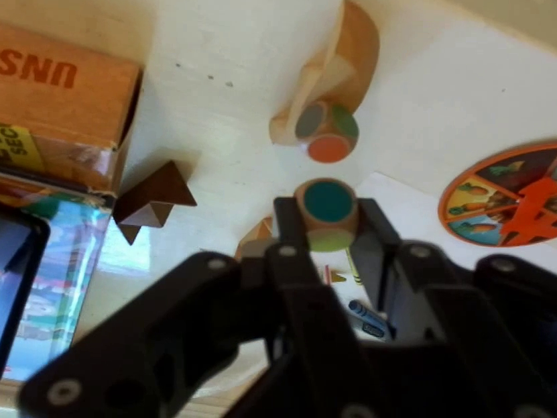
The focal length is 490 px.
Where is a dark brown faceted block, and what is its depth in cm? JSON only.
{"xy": [156, 195], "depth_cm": 26.7}
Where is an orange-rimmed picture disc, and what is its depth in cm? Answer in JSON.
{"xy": [531, 195], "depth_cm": 26.4}
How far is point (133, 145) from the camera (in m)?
0.26
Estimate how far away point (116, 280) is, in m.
0.38
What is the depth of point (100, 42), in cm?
21.1
